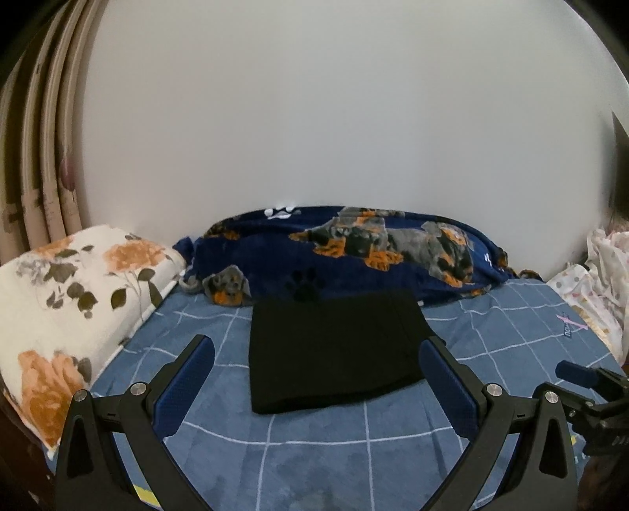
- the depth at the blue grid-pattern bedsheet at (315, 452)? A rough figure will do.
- Approximately 22 centimeters.
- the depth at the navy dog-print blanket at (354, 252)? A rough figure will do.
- Approximately 47 centimeters.
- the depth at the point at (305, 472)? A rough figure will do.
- Approximately 20 centimeters.
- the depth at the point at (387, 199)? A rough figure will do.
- Approximately 58 centimeters.
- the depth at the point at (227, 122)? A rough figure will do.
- Approximately 49 centimeters.
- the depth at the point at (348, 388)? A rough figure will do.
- Approximately 28 centimeters.
